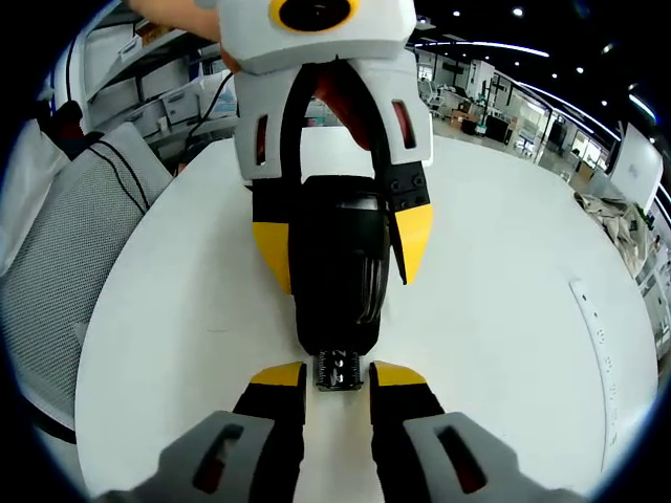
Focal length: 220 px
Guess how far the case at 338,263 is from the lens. The depth is 8.9 cm.
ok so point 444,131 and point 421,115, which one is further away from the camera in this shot I'd go with point 444,131.
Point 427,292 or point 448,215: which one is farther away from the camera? Point 448,215 is farther.
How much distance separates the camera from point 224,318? I'd say 14.3 cm.
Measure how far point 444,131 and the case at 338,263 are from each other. My estimate is 391.4 cm.
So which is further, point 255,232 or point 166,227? Point 166,227 is the more distant one.
